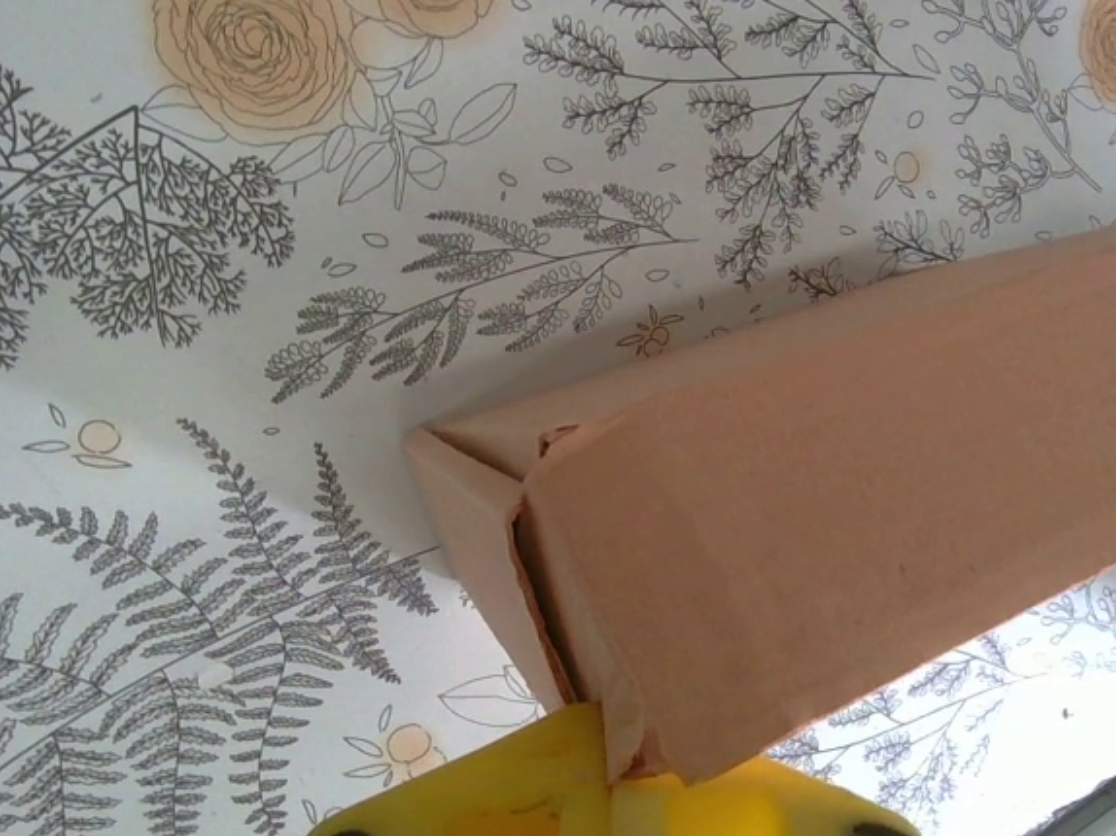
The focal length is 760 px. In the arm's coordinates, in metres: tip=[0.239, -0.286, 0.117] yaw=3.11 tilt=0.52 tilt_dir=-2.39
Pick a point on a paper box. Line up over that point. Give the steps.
Paper box: pixel (722, 535)
Where the gripper would land: (456, 573)
Offset right in the picture ≈ 0.009 m
Offset up in the picture ≈ 0.027 m
Picture right, in the arm's axes = (cos(yaw), sin(yaw)) = (cos(3.11), sin(3.11)) = (-1.000, 0.032)
Picture up, in the arm's axes = (-sin(yaw), cos(yaw)) = (-0.032, -1.000)
Move = offset right × picture right + offset up × picture up = 0.009 × (-1.000, 0.032) + 0.027 × (-0.032, -1.000) = (-0.010, -0.027) m
Target = tip + move = (0.239, -0.286) + (-0.010, -0.027) = (0.229, -0.313) m
Distance to move = √((-0.010)² + (-0.027)²) = 0.029 m
Already lined up (within 0.02 m)? 0.029 ≥ 0.02, so no
